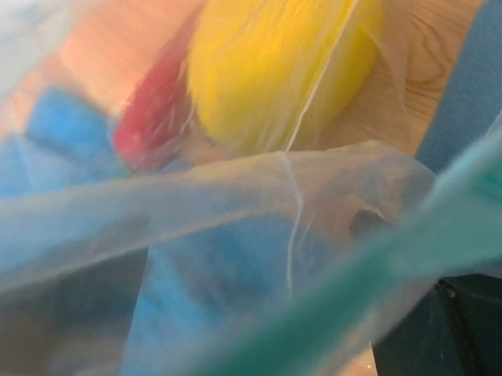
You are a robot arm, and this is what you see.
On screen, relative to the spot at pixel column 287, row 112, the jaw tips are lower.
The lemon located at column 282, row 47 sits 0.063 m from the gripper's fingertips.
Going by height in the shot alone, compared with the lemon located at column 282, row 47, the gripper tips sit lower.
